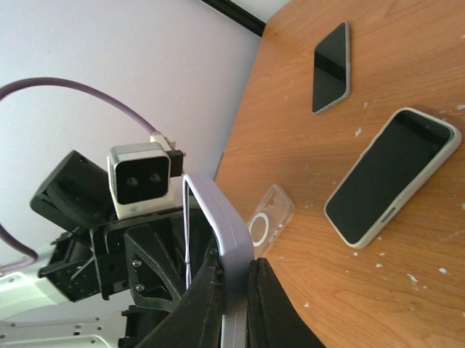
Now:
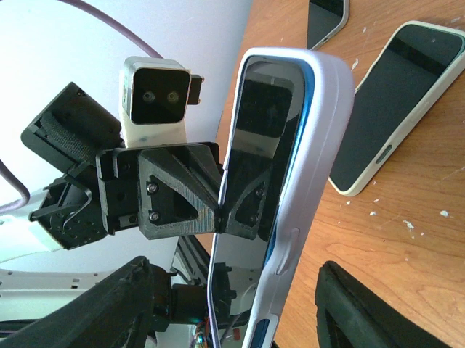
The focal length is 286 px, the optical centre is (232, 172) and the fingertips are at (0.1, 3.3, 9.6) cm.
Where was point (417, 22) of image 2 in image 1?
[412, 109]
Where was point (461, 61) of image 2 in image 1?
[450, 147]
